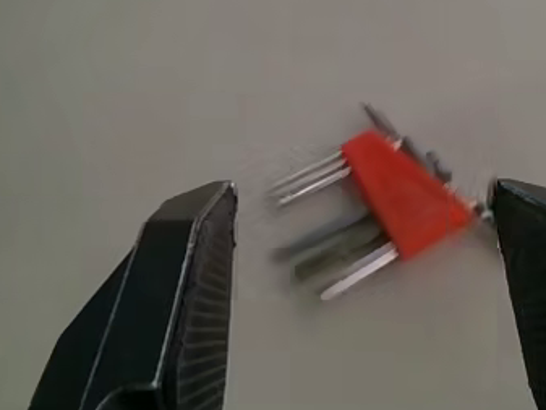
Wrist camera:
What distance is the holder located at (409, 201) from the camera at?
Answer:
approximately 210 mm
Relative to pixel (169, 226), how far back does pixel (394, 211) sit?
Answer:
approximately 131 mm
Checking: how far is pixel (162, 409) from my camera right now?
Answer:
approximately 61 mm
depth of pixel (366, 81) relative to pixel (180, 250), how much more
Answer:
approximately 168 mm
